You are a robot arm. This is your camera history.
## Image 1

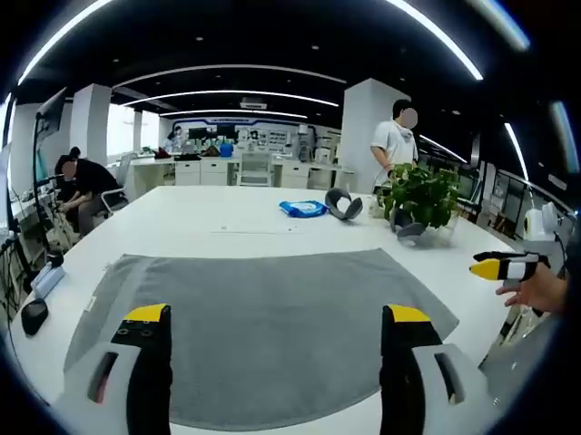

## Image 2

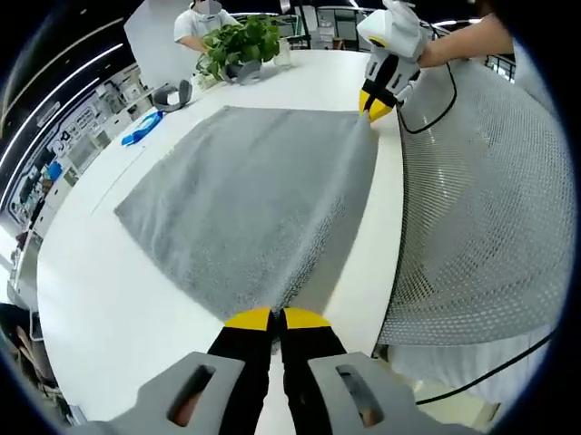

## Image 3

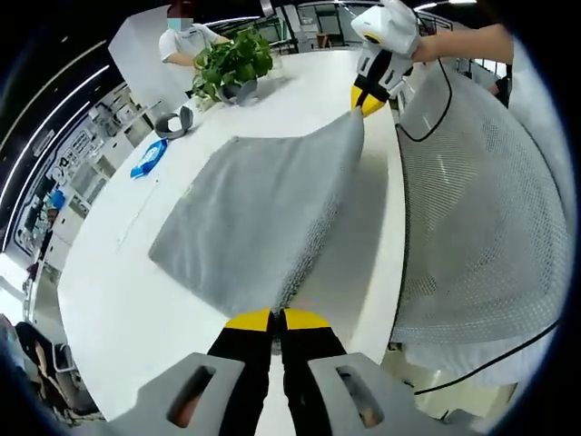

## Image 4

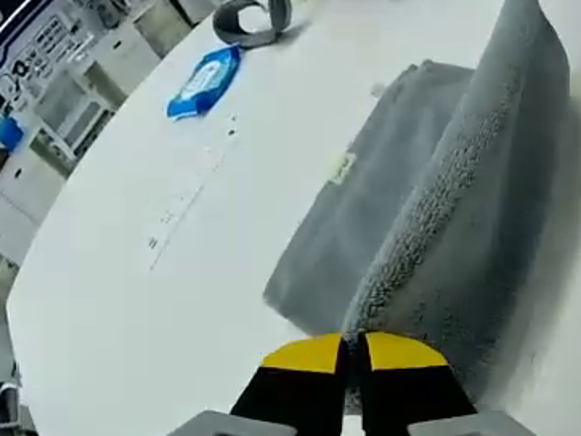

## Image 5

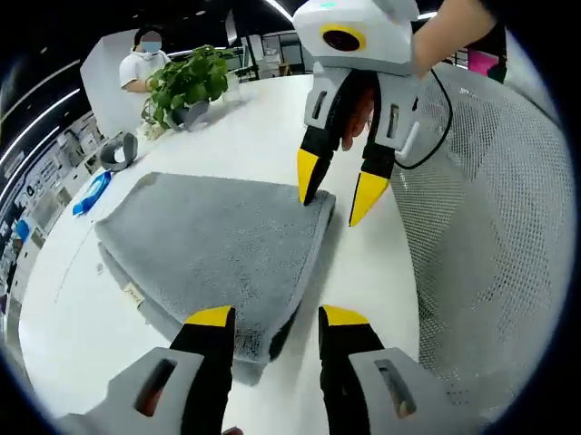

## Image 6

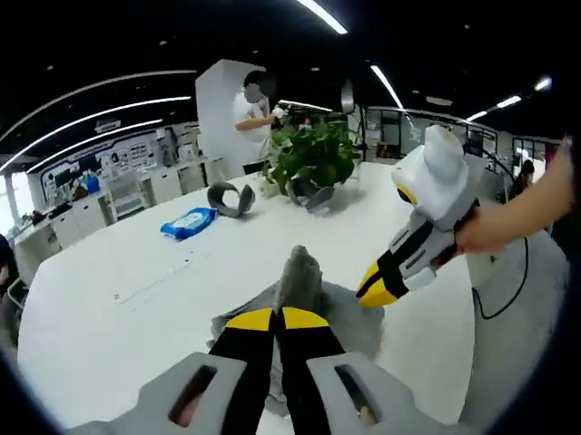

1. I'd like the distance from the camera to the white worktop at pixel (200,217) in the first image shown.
approximately 0.619 meters
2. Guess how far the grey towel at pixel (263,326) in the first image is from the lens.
approximately 0.259 meters
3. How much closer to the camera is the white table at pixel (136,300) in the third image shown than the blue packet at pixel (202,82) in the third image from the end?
0.342 meters
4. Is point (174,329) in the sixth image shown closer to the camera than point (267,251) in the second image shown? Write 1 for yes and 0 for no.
0
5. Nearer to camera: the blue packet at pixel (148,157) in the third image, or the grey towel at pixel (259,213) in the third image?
the grey towel
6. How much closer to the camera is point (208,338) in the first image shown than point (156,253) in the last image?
0.209 meters
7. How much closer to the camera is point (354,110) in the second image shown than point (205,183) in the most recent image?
3.664 meters
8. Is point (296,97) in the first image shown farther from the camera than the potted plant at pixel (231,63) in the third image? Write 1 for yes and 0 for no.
1
